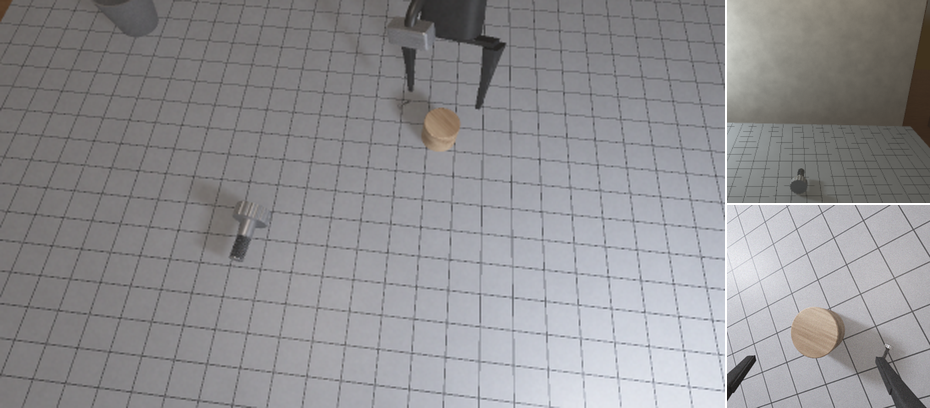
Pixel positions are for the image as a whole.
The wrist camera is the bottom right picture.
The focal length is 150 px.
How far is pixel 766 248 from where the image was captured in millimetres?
219

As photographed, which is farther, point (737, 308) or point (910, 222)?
point (737, 308)

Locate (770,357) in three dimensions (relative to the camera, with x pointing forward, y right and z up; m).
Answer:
(0.201, -0.080, -0.071)

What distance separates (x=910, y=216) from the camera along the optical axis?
166mm

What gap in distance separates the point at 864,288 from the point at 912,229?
0.277 feet

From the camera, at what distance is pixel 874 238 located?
0.576 feet

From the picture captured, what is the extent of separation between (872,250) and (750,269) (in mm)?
180

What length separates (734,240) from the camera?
23.8 centimetres

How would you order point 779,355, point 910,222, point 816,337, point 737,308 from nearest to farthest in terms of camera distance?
point 816,337 < point 910,222 < point 779,355 < point 737,308

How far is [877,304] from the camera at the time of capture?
168mm

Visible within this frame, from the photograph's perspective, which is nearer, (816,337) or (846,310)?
(816,337)

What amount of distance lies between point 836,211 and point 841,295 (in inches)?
4.42

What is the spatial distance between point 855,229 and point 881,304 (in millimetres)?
100

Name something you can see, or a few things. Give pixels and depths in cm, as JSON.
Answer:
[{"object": "bolt", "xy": [887, 349], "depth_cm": 15.5}, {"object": "cylinder", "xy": [817, 332], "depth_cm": 14.4}]

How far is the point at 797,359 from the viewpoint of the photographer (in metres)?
0.189

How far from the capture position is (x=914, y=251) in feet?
0.531

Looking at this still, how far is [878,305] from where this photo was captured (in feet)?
0.549

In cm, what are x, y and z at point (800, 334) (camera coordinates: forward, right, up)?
(14.9, -2.8, -2.9)
